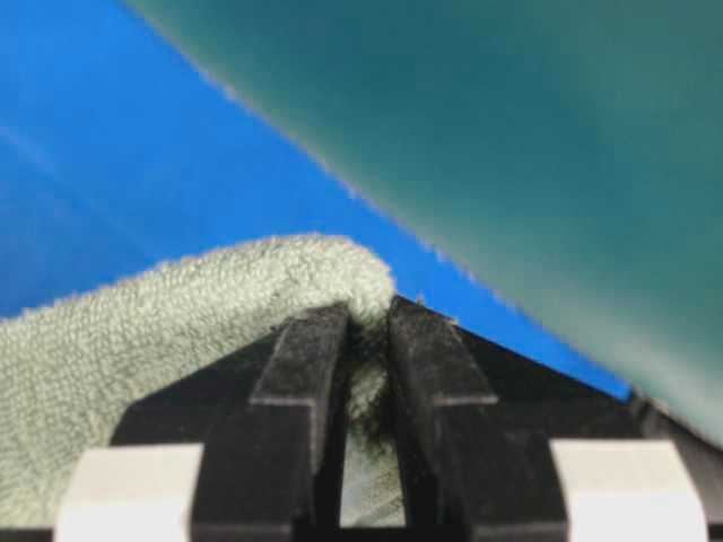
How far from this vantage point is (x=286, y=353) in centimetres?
11.0

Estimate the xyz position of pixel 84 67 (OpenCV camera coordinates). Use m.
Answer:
(-0.204, -0.161, 0.549)

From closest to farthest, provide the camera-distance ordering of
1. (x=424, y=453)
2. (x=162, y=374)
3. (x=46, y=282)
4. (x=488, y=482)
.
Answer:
1. (x=488, y=482)
2. (x=424, y=453)
3. (x=162, y=374)
4. (x=46, y=282)

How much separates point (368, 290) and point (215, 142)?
1.441 ft

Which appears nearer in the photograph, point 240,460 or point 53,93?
point 240,460

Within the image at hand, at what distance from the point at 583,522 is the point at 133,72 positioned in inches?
21.62

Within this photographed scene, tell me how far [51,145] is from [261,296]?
0.440 meters

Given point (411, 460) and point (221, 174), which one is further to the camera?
point (221, 174)

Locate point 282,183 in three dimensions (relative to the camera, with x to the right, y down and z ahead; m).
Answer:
(-0.056, -0.074, 0.553)

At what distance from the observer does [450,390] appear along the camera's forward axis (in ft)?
0.311

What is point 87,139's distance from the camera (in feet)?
1.745

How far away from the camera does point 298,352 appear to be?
0.111m

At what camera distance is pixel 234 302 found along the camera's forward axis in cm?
15.0

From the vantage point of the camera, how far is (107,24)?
566 mm

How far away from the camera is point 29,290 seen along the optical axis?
483 millimetres

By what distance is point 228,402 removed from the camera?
0.297ft

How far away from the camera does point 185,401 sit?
0.090 m

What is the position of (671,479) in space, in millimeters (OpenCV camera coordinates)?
(33, 20, 76)

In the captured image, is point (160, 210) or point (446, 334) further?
point (160, 210)

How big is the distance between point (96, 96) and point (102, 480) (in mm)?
518

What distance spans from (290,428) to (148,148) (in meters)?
0.490

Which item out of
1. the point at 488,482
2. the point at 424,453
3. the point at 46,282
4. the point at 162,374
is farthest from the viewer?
the point at 46,282
